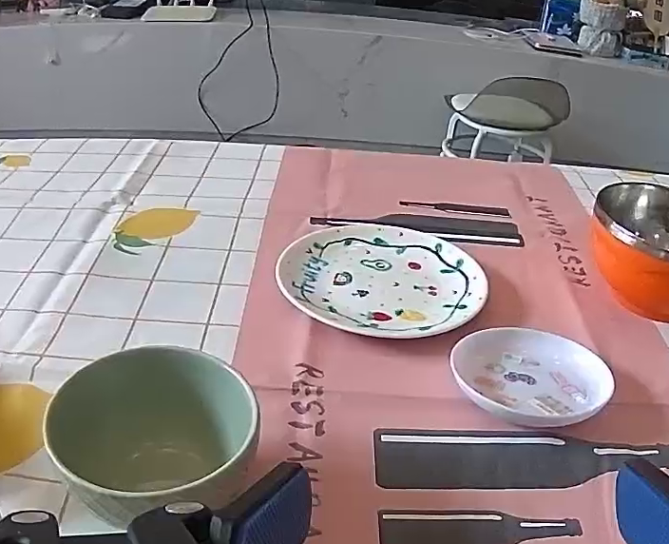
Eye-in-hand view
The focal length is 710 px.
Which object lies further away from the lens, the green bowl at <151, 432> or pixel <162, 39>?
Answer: pixel <162, 39>
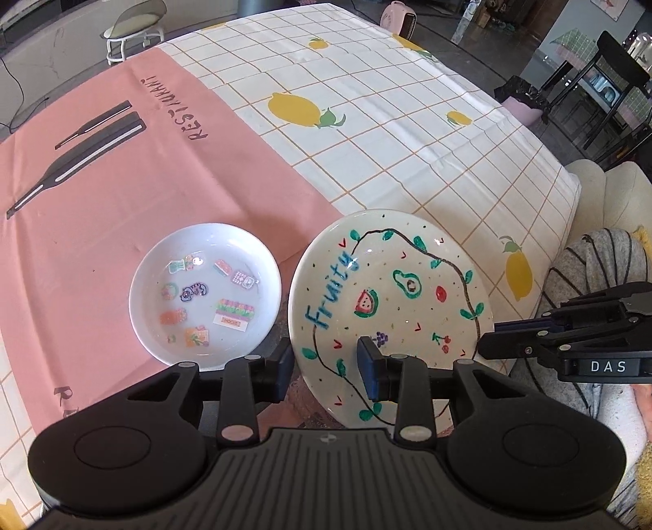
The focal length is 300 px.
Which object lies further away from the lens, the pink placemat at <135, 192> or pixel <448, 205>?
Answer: pixel <448, 205>
